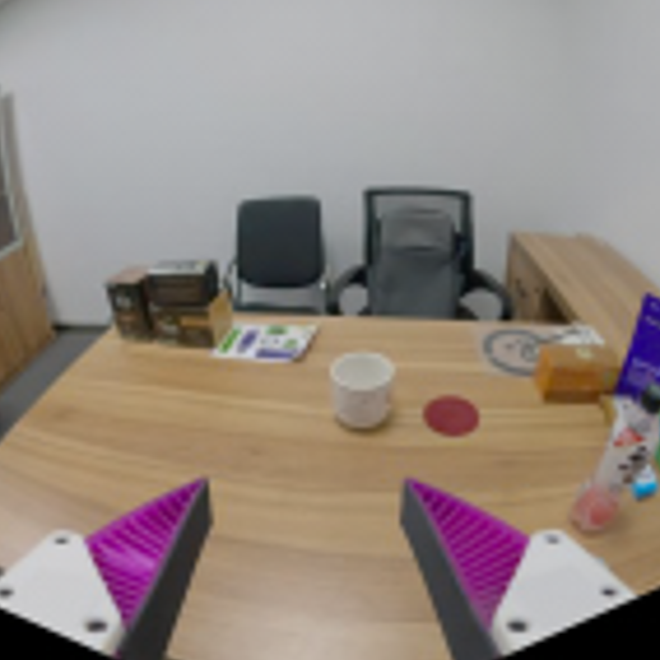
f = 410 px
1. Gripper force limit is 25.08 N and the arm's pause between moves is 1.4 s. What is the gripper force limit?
25.08 N
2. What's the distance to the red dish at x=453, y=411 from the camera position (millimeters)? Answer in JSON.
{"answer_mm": 614}
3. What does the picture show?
A gripper with two magenta-ribbed fingers faces a wooden table holding a cup, a red disc, boxes and other items, with two office chairs behind it.
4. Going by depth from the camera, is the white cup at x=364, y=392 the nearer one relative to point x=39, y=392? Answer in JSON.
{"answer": true}
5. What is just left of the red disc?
It is a white cup.
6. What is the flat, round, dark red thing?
A coaster-like disc
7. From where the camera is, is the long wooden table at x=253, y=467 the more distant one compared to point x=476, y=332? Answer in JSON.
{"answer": false}
